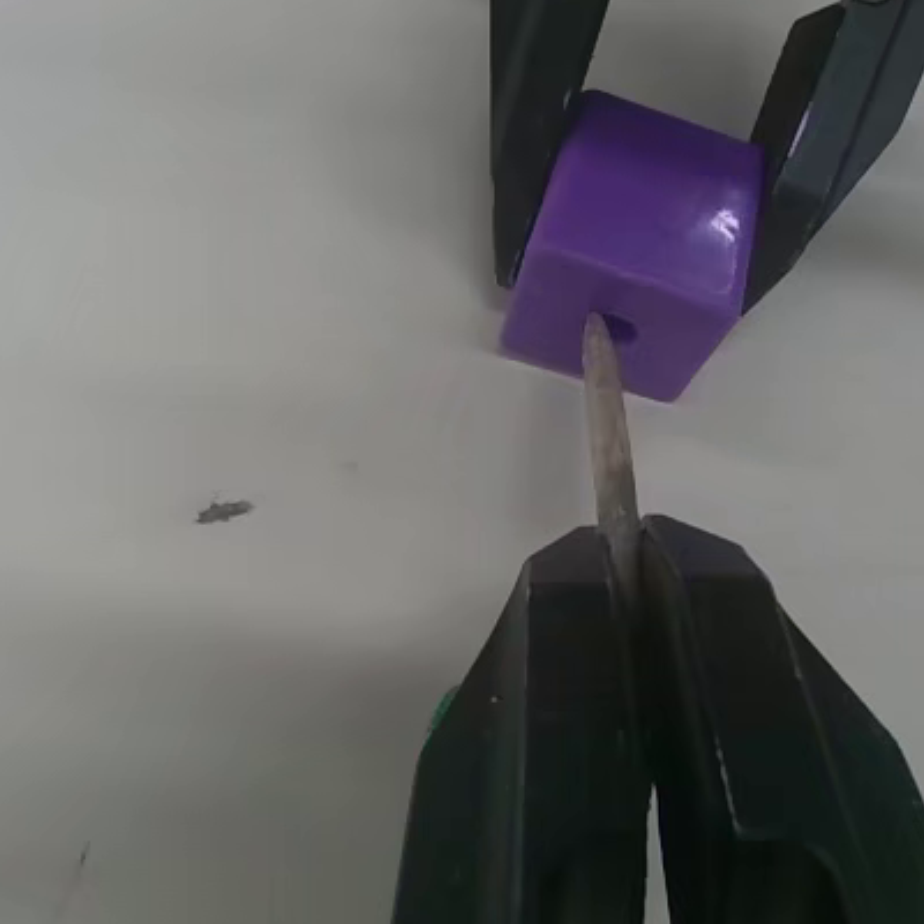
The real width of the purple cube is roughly 1.2 in.
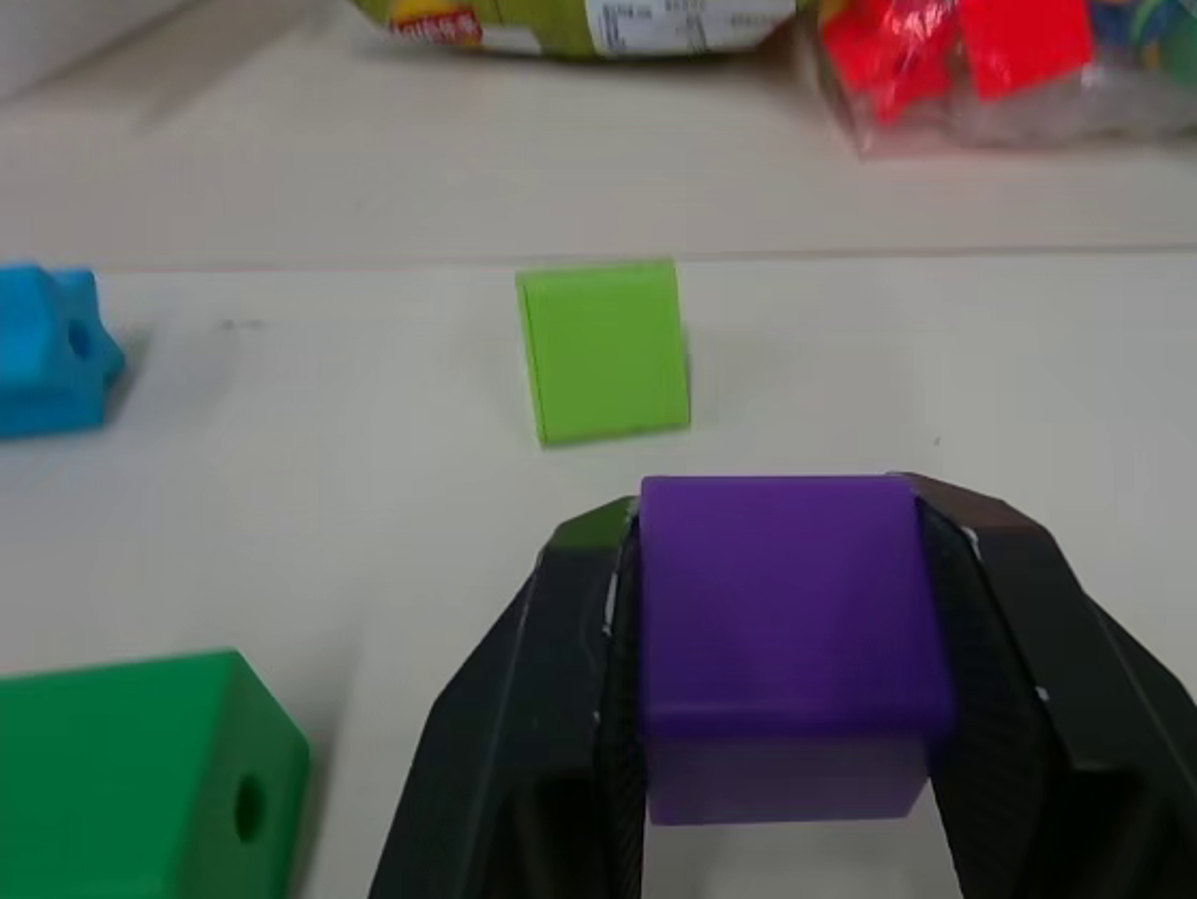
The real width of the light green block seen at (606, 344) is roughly 1.2 in.
